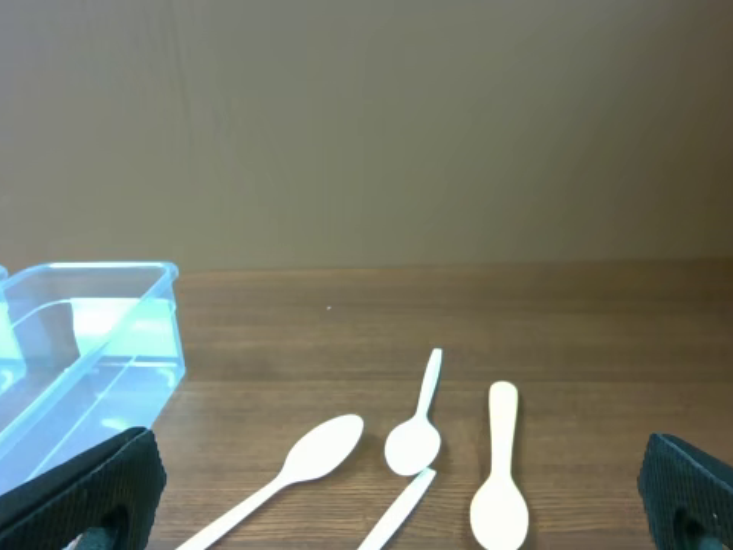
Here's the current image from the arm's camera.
Operator: In this picture, how far from the camera is point (558, 501) in inches? Reply in plain English.
Robot: Somewhere near 11.8 inches.
Operator: Quick one: depth of point (165, 69) in inches? Reply in plain English.
Robot: About 21.1 inches from the camera.
Operator: Find which of point (101, 287) and point (98, 32) lies farther from the camera. Reply in plain English.
Robot: It would be point (98, 32).
Operator: Along the viewing direction, how far away is point (715, 408) in inches? Reply in plain English.
Robot: Roughly 14.3 inches from the viewpoint.
Operator: If I drew a straight line from point (715, 408) to point (98, 32), how long would it be in inches? Reply in plain English.
Robot: That's roughly 26.3 inches.
Operator: Quick one: depth of point (330, 262) in inches? Reply in plain English.
Robot: Maybe 25.0 inches.
Operator: Estimate depth: point (596, 86). Give it in inches. Reply in plain English.
Robot: Approximately 20.7 inches.
